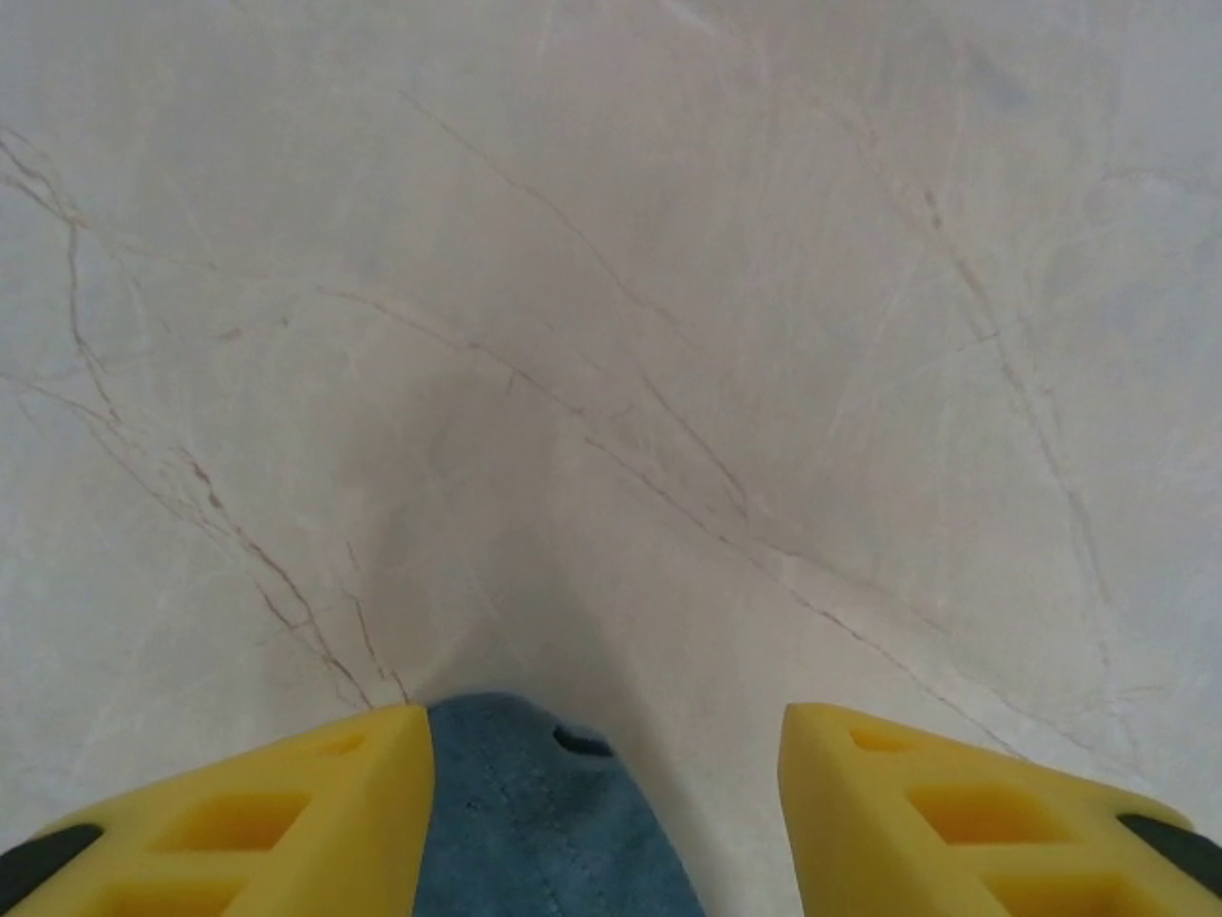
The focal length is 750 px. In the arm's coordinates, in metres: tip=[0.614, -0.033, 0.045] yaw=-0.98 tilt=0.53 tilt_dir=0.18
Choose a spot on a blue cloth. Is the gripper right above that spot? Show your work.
Blue cloth: pixel (541, 830)
Spot straight below the gripper: (579, 707)
Error right in the picture ~ -0.006 m
Error up in the picture ~ -0.018 m
Picture right, in the arm's axes = (cos(yaw), sin(yaw)) = (cos(-0.98), sin(-0.98)) = (0.557, -0.830)
Picture up, in the arm's axes = (-sin(yaw), cos(yaw)) = (0.830, 0.557)
Move = error right * picture right + error up * picture up = -0.006 * (0.557, -0.830) + (-0.018) * (0.830, 0.557) = (-0.018, -0.005) m
Target = tip + move = (0.614, -0.033) + (-0.018, -0.005) = (0.596, -0.038) m
Distance to move = sqrt((-0.018)**2 + (-0.005)**2) = 0.019 m
Lined up (within 0.02 m)? 0.019 < 0.02, so yes
